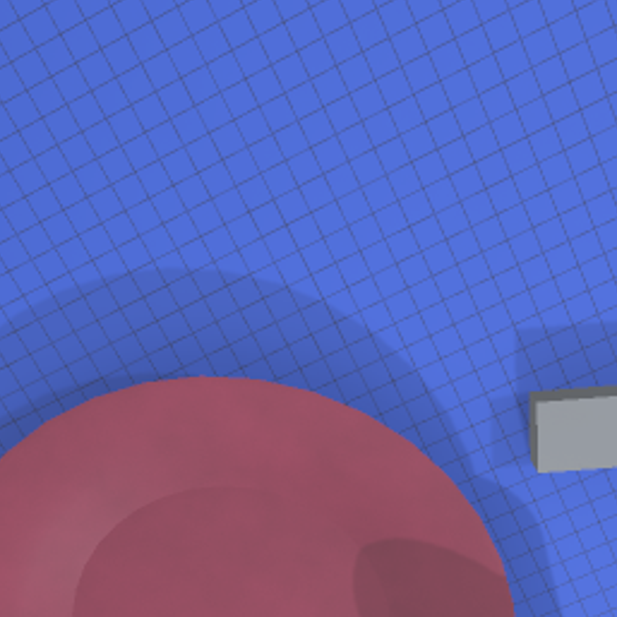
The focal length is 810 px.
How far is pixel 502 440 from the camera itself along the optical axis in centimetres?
32.7

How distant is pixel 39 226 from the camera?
0.322 meters

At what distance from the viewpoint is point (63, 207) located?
0.321m

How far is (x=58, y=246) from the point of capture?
12.73 inches

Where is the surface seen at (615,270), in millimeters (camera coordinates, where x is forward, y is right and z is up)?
(313, 119, 14)

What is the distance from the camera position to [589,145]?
12.04 inches

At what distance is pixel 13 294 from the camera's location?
32.8 centimetres

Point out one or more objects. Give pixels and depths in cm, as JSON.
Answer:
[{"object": "block", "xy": [598, 426], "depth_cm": 30.8}]

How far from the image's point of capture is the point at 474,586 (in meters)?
0.320

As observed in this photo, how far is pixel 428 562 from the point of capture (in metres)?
0.325
